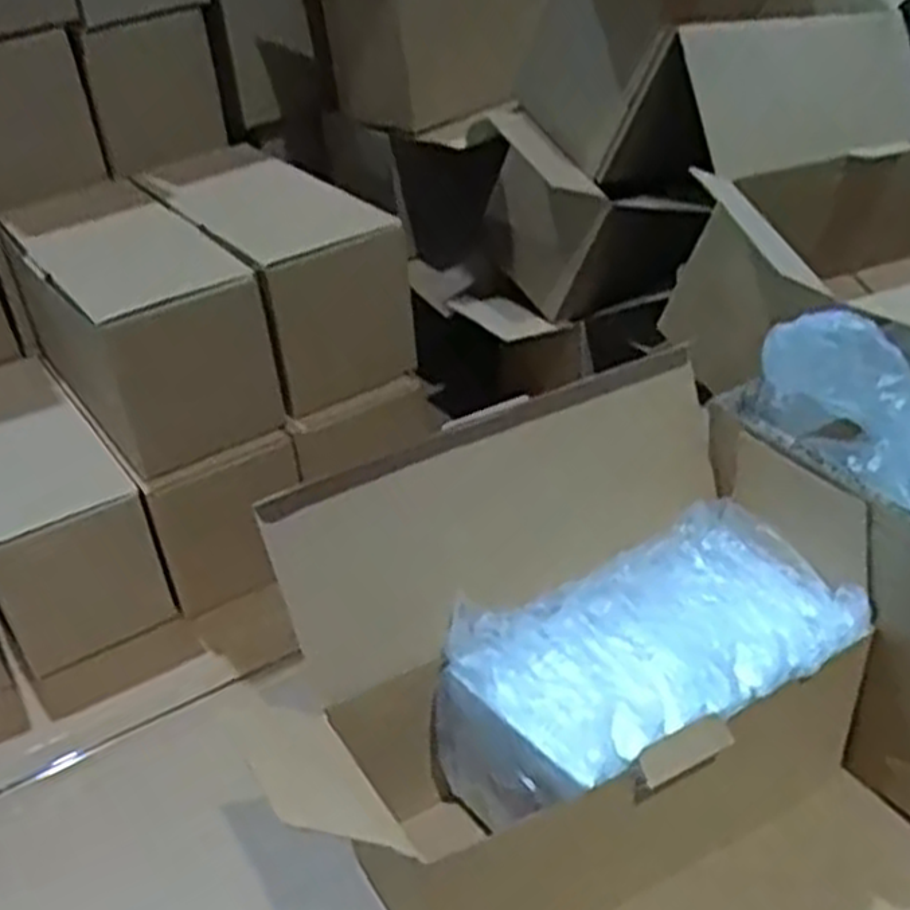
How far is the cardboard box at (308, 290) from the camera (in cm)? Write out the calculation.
Edges: (231, 147), (389, 382)
Physical size: about 18.8 cm
Size in pixels = sqrt((389 - 231)^2 + (382 - 147)^2) = 283 px
Focal length: about 990 px
Depth = focal length * physical size / size in pixels = 990 * 18.8 / 283 = 65.8 cm
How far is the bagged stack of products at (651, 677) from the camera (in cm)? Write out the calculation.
Edges: (443, 780), (862, 589)
Physical size: about 20.4 cm
Size in pixels = sqrt((862 - 443)^2 + (780 - 589)^2) = 460 px
Depth = focal length * physical size / size in pixels = 990 * 20.4 / 460 = 43.9 cm
